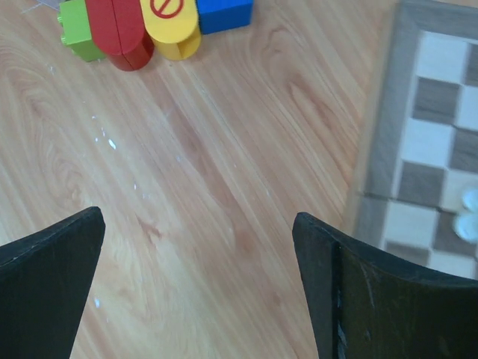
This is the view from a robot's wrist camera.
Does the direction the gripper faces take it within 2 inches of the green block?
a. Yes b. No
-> b.
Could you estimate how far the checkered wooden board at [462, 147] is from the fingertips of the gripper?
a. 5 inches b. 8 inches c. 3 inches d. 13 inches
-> b.
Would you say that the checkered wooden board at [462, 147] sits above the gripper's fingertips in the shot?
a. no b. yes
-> b.
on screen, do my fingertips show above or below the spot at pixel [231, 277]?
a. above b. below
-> a.
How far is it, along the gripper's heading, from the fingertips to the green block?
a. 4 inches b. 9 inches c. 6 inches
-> c.
